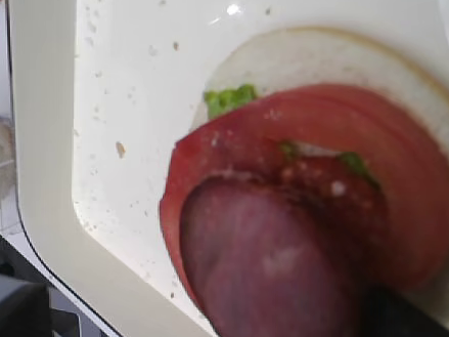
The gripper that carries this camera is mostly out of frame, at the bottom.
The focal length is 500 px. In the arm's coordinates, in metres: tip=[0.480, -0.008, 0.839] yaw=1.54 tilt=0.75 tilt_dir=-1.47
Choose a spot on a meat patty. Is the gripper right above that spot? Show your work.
Meat patty: at (271, 283)
Where the gripper would land: (232, 303)
Gap right in the image ≈ 0.009 m
Gap up in the image ≈ 0.010 m
Image right, in the arm's axes = (cos(yaw), sin(yaw)) = (cos(1.54), sin(1.54)) = (0.031, 1.000)
Image up, in the arm's axes = (-sin(yaw), cos(yaw)) = (-1.000, 0.031)
Move = gap right × image right + gap up × image up = 0.009 × (0.031, 1.000) + 0.010 × (-1.000, 0.031) = (-0.010, 0.009) m
Goal = tip + move = (0.480, -0.008) + (-0.010, 0.009) = (0.470, 0.001) m
Distance to move = √((-0.010)² + 0.009²) = 0.013 m
Lined up (within 0.02 m)? 0.013 < 0.02, so yes
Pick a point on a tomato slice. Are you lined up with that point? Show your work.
Tomato slice: at (419, 165)
Where the gripper would land: (232, 303)
Gap right in the image ≈ 0.028 m
Gap up in the image ≈ 0.038 m
Image right, in the arm's axes = (cos(yaw), sin(yaw)) = (cos(1.54), sin(1.54)) = (0.031, 1.000)
Image up, in the arm's axes = (-sin(yaw), cos(yaw)) = (-1.000, 0.031)
Move = gap right × image right + gap up × image up = 0.028 × (0.031, 1.000) + 0.038 × (-1.000, 0.031) = (-0.037, 0.029) m
Goal = tip + move = (0.480, -0.008) + (-0.037, 0.029) = (0.443, 0.021) m
Distance to move = √((-0.037)² + 0.029²) = 0.047 m
Lined up (within 0.02 m)? 0.047 ≥ 0.02, so no
